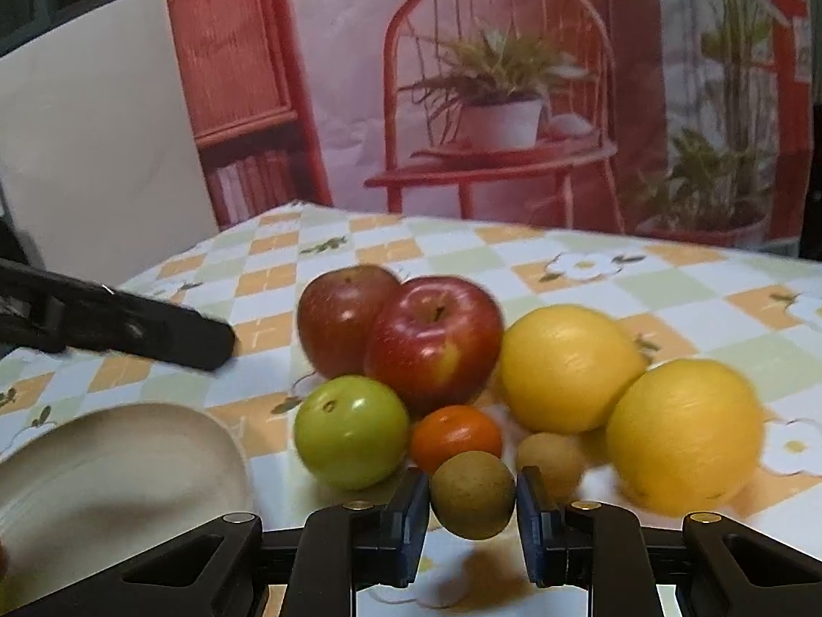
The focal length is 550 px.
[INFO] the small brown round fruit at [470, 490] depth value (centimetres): 13.9
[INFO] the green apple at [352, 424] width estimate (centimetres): 4.5
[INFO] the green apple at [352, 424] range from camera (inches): 7.9
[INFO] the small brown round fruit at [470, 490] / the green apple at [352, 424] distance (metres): 0.076
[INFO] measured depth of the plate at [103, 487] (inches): 8.6
